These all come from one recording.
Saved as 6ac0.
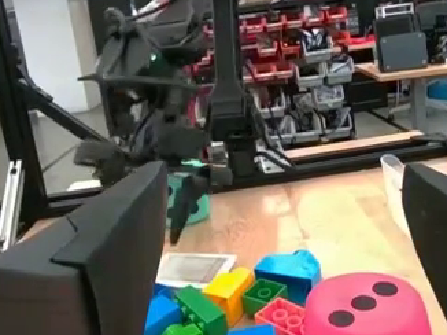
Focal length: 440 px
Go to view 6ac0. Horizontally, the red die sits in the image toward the right.
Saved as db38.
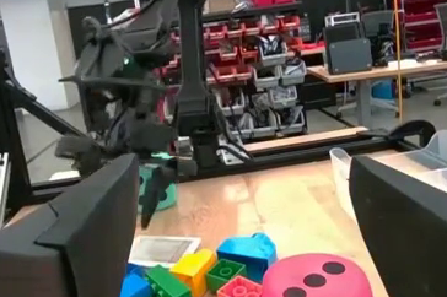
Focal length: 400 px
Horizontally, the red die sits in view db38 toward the right.
